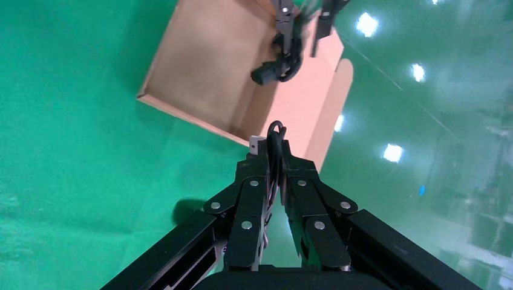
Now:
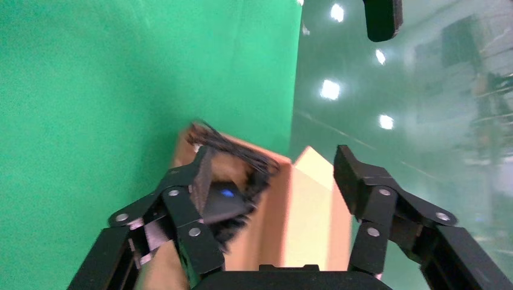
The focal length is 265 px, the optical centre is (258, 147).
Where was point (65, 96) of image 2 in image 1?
out of view
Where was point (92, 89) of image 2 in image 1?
out of view
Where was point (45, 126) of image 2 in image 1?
out of view
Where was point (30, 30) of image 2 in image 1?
out of view
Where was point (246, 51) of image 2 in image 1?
out of view
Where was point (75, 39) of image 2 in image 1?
out of view
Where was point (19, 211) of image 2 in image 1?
out of view
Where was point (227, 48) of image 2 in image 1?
out of view
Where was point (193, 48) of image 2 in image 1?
out of view
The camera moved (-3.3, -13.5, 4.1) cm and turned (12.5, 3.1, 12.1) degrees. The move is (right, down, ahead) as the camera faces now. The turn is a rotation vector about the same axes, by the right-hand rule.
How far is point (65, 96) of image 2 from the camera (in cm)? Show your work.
Same point in image 1: out of view, so can't triangulate
Depth by eye ~ 32.3 cm
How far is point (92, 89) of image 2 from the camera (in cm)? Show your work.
Same point in image 1: out of view, so can't triangulate
Depth by eye ~ 34.2 cm
